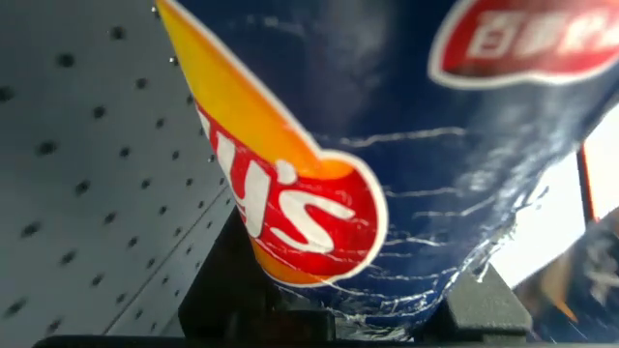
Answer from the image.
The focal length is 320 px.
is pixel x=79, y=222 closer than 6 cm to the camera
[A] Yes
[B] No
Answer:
B
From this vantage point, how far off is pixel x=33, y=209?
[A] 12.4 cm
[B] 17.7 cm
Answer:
A
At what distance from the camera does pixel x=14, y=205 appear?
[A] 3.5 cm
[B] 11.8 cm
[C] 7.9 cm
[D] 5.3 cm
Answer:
B
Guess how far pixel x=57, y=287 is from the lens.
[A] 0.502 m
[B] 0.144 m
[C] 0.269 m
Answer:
B
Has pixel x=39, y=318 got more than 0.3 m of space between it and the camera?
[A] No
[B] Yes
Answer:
A
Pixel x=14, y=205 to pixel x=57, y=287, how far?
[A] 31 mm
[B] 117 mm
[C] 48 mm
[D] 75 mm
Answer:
C
